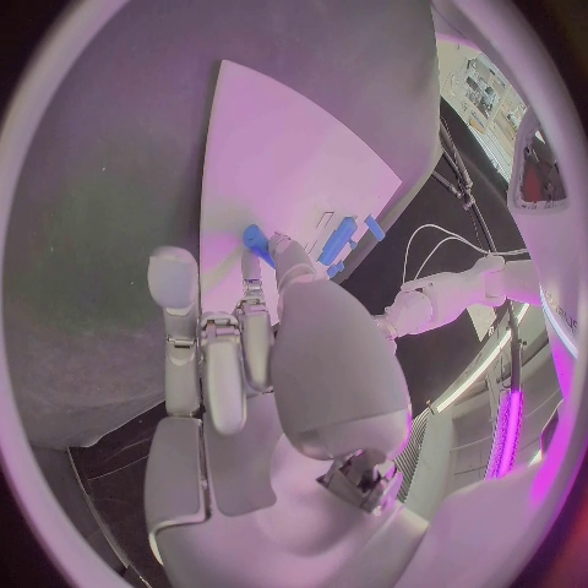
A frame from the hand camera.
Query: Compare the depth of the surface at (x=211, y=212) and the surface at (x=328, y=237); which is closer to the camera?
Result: The surface at (x=211, y=212).
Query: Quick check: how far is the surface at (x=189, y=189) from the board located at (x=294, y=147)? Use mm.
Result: About 67 mm.
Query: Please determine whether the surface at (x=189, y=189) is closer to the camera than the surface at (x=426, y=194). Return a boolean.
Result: True
